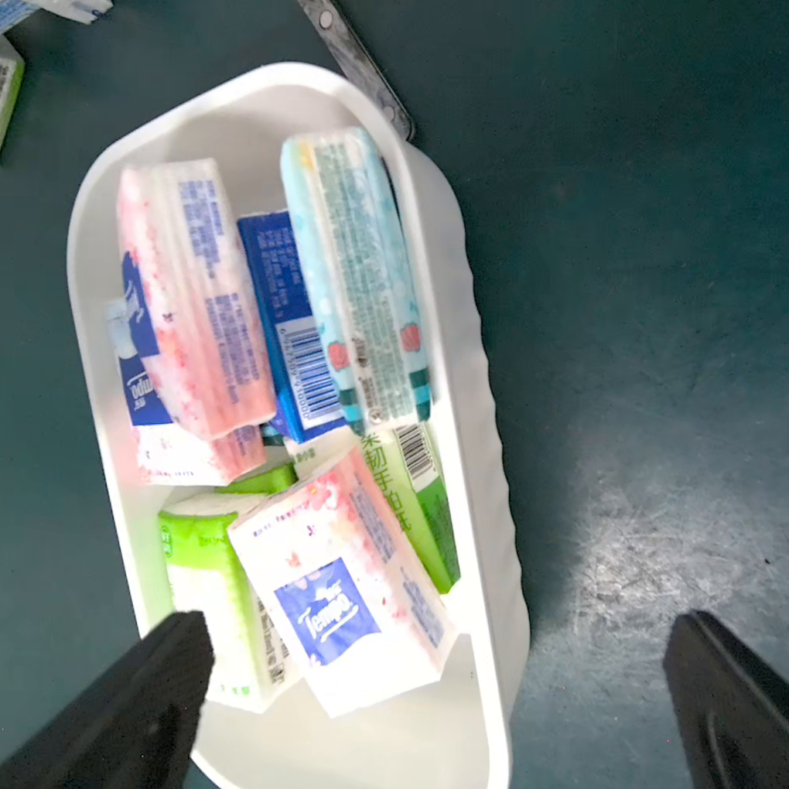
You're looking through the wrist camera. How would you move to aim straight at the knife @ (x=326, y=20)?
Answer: 4.6 centimetres to the left, 10.7 centimetres up.
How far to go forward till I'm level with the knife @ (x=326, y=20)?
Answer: Approx. 18.8 centimetres.
